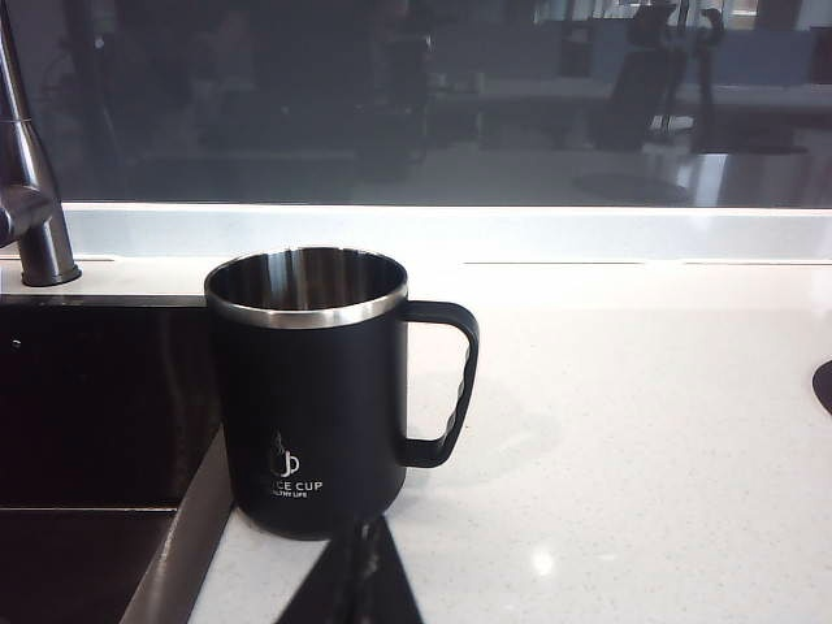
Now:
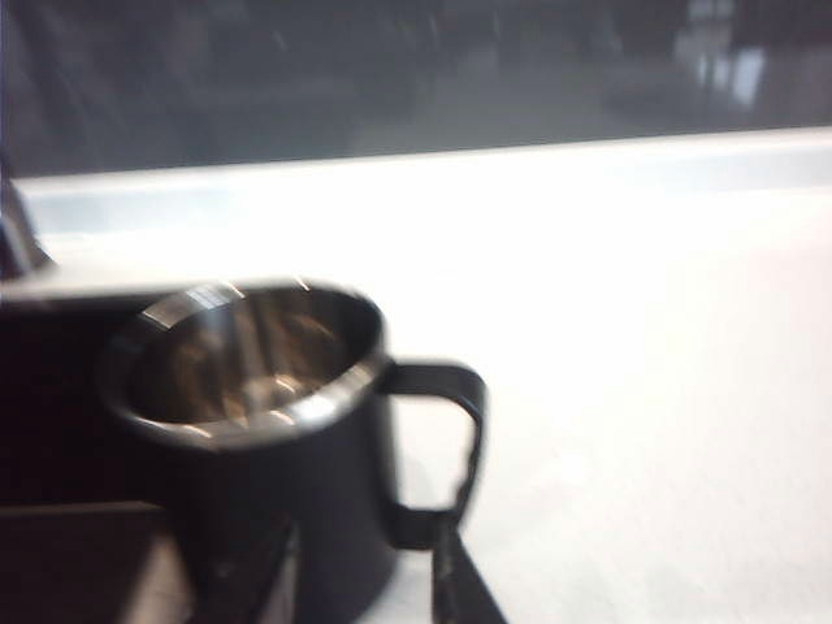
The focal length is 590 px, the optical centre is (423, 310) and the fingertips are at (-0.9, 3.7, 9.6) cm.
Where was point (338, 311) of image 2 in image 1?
[368, 265]
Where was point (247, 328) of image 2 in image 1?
[300, 269]
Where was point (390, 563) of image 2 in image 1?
[396, 473]
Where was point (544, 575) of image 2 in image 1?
[516, 501]
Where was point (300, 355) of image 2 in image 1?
[338, 291]
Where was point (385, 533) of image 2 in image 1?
[392, 447]
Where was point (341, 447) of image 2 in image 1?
[367, 349]
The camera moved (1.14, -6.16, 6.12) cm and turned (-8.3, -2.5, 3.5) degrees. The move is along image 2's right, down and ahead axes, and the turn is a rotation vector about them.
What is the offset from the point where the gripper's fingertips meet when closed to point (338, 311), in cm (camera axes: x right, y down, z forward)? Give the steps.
Same point in image 1: (368, 265)
Lens distortion: small
Corrected for the turn = (368, 265) rotated by (8.3, 2.5, -3.5) degrees = (388, 181)
Parallax in y = 181 - 311 = -130 px
Pixels from centre = 181 - 310 = -129 px
Depth = (focal length * move down - pixels from centre * move ahead) / parallax = (590 * (-6.16) - (-129) * 6.12) / (-130) = (-3634.4 - (-789.48)) / (-130) = -2844.92 / (-130) = 21.9 cm
Right of the camera = (x - centre x) * depth / focal length = (338 - 423) * 21.9 / 590 = -3.2 cm
Down from the camera = (y - centre y) * depth / focal length = (311 - 310) * 21.9 / 590 = 0.0 cm
From the fingertips = (right, down, depth) - fingertips = (-3.2, 0.0, 21.9) - (-0.9, 3.7, 9.6) = (-2.3, -3.7, 12.3) cm
Between the fingers? no
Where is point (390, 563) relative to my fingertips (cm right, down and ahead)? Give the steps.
Same point in image 1: (396, 473)
Lens distortion: small
Corrected for the turn = (396, 473) rotated by (8.3, 2.5, -3.5) degrees = (429, 384)
Parallax in y = 384 - 563 = -179 px
Pixels from centre = 384 - 310 = 74 px
Depth = (focal length * move down - pixels from centre * move ahead) / parallax = (590 * (-6.16) - 74 * 6.12) / (-179) = (-3634.4 - 452.88) / (-179) = -4087.28 / (-179) = 22.8 cm
Right of the camera = (x - centre x) * depth / focal length = (390 - 423) * 22.8 / 590 = -1.3 cm
Down from the camera = (y - centre y) * depth / focal length = (563 - 310) * 22.8 / 590 = 9.8 cm
From the fingertips = (right, down, depth) - fingertips = (-1.3, 9.8, 22.8) - (-0.9, 3.7, 9.6) = (-0.4, 6.1, 13.2) cm
Between the fingers? no
